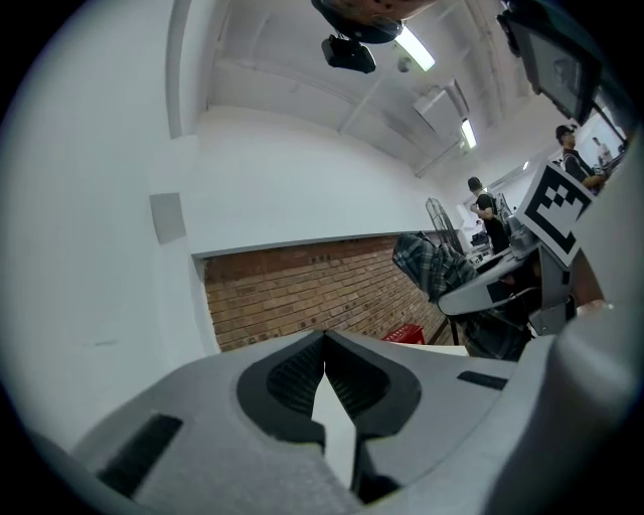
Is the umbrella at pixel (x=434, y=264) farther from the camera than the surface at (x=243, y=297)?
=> No
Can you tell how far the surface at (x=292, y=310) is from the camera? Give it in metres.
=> 0.927 metres
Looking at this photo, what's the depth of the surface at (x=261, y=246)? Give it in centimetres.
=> 85.4 centimetres
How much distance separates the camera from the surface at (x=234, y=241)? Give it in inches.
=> 29.8 inches
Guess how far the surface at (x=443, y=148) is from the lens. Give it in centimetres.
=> 256.0 centimetres
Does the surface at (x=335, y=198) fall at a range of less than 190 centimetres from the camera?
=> Yes
